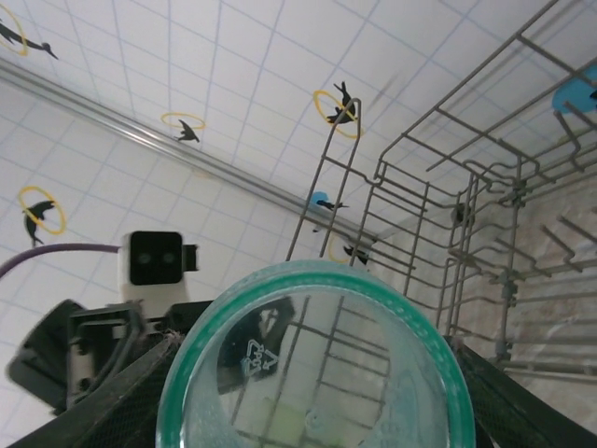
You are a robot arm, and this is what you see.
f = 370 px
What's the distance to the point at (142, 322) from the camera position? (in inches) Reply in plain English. In this image, the depth of the point at (142, 322) is roughly 7.2 inches.
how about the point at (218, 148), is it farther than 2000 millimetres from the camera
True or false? False.
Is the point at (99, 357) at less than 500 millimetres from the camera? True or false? True.
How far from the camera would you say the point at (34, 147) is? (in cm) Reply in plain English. From the viewpoint of this photo, the point at (34, 147) is 73.4 centimetres away.
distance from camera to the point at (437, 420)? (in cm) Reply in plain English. The estimated depth of the point at (437, 420) from the camera is 8.1 centimetres.
